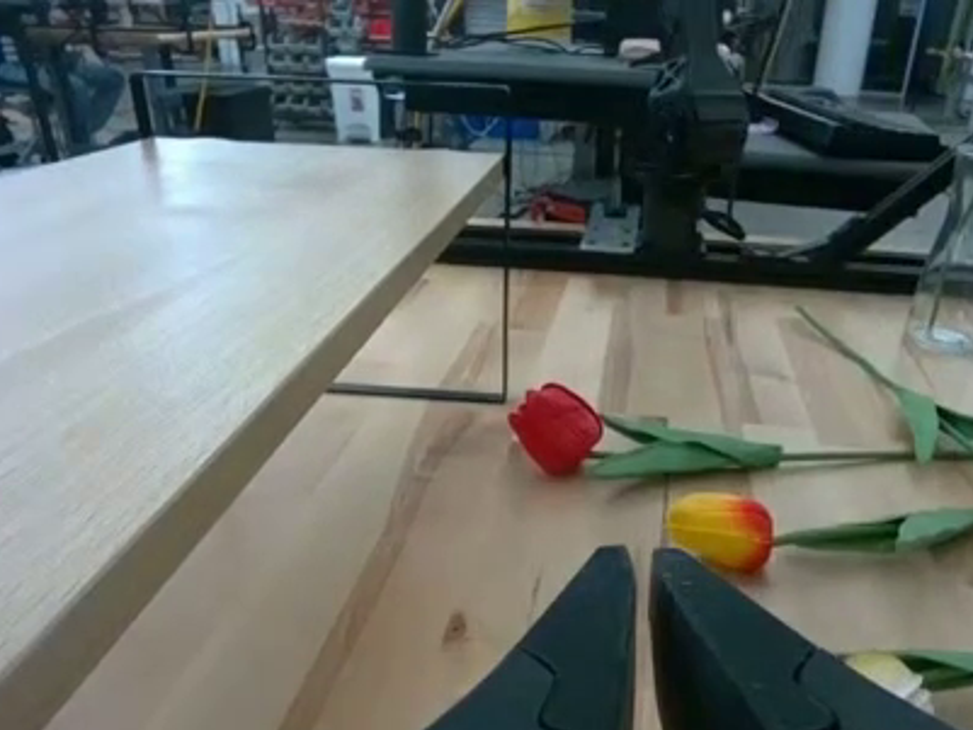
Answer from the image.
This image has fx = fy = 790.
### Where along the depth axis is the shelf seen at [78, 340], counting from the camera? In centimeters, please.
That's 17.7 centimeters.

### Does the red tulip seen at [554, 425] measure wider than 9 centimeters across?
nope

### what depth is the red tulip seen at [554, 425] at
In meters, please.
It's roughly 0.404 meters from the lens.

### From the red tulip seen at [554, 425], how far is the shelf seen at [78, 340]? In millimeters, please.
About 249 millimeters, straight-line.

